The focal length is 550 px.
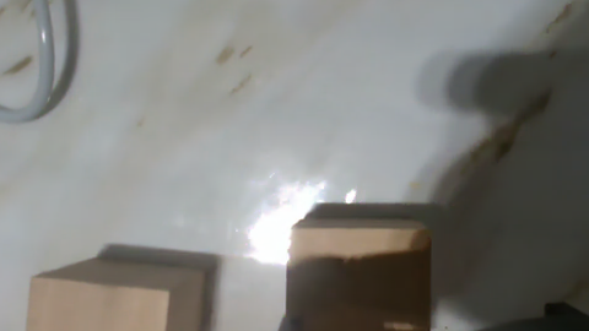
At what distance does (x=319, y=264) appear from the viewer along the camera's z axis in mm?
219

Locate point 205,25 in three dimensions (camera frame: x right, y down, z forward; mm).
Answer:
(-45, -71, 286)

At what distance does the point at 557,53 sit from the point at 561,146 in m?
0.045

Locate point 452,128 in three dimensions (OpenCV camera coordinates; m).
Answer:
(0.078, -0.018, 0.271)

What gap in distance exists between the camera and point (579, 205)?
0.263 m

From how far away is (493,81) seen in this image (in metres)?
0.269

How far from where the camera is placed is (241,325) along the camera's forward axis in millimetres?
282

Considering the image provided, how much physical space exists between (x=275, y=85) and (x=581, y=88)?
0.149 m

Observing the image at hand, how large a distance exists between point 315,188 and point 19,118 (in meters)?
0.154

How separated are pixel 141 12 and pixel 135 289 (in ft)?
0.469

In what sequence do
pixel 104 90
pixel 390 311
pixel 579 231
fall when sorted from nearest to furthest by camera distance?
pixel 390 311
pixel 579 231
pixel 104 90

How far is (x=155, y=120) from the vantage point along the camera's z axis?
0.289m

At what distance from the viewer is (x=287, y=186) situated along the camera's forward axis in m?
0.280

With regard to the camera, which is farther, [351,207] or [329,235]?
[351,207]

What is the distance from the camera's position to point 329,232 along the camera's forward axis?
0.219 m

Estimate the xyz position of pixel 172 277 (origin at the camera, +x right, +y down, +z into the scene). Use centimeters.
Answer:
(-5.5, 5.1, 25.4)

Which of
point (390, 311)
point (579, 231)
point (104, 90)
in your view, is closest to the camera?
point (390, 311)

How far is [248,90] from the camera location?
0.930ft

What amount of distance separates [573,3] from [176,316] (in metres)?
0.236

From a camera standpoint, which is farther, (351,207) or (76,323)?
(351,207)

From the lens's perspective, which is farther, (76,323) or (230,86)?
(230,86)

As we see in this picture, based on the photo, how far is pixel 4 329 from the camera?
296mm

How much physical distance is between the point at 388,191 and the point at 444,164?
0.031 meters
